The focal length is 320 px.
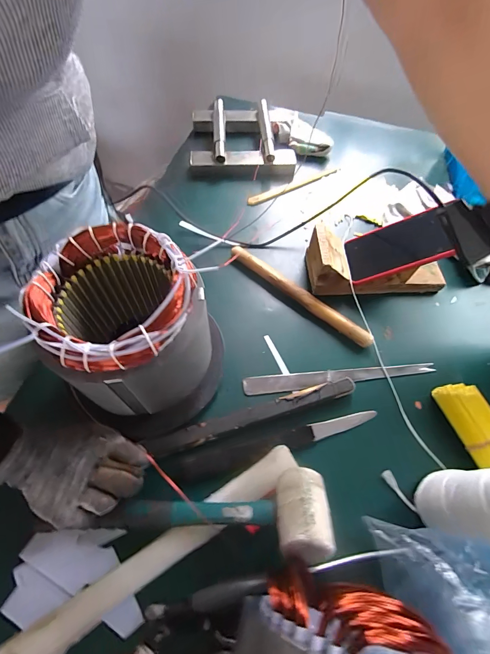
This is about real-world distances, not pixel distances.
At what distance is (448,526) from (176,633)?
0.268 meters

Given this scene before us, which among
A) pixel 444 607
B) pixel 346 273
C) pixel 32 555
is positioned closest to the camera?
pixel 444 607

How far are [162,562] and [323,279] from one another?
0.379m

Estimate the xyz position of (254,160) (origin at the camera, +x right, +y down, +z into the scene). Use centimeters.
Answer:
(1.7, -30.6, 58.6)

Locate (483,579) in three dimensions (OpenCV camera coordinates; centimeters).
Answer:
(18.4, 19.5, 24.6)

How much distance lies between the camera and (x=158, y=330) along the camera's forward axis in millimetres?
247

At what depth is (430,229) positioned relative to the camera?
1.398ft

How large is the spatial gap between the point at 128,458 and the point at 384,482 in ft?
0.936

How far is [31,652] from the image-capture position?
0.860ft

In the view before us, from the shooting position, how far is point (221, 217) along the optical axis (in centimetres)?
61.2

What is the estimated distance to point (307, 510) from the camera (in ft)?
0.928

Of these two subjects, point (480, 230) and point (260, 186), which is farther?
point (260, 186)

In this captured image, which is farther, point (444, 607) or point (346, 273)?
point (346, 273)

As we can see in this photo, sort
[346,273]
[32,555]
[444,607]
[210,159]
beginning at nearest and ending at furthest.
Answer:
[444,607] → [32,555] → [346,273] → [210,159]

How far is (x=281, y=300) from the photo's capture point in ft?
1.558

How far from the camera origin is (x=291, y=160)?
1.927ft

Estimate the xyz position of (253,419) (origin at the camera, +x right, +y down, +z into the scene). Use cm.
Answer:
(1.0, 11.1, 38.2)

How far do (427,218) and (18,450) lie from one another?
1.818ft

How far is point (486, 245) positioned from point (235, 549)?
1.314 ft

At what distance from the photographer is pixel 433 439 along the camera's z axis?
386mm

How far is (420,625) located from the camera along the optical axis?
20.3cm

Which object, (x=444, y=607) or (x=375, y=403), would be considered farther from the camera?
(x=375, y=403)

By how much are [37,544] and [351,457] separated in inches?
13.71
